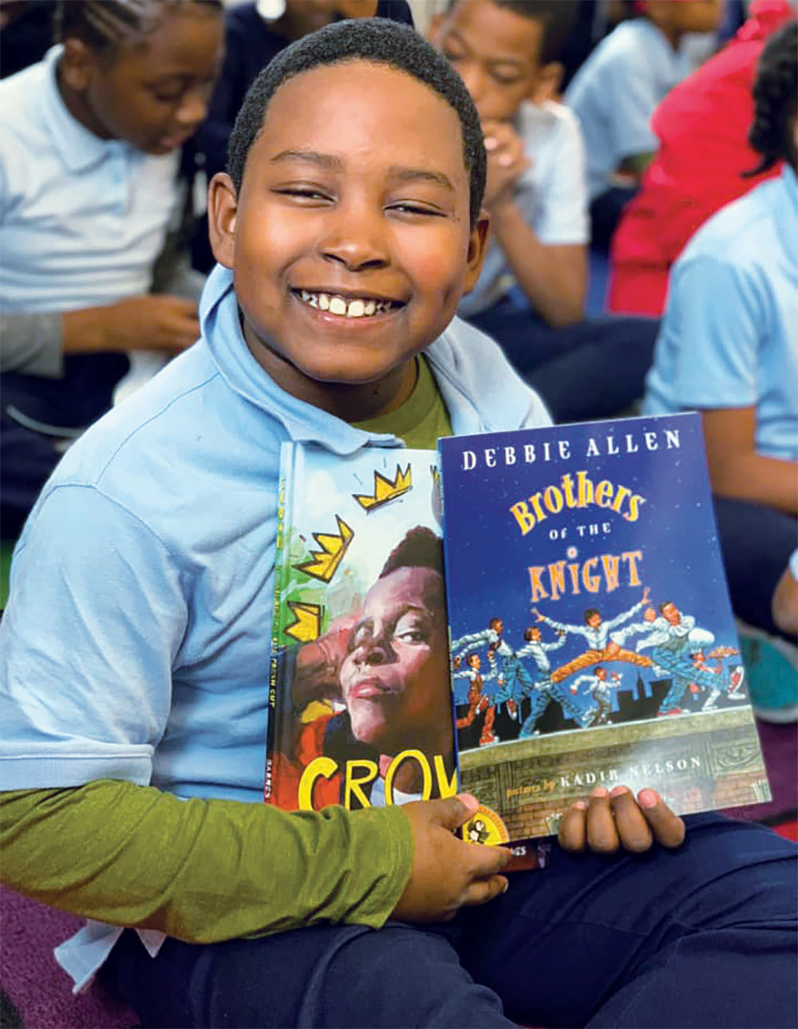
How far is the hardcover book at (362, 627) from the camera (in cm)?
81.9
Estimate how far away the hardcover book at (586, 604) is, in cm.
88.4
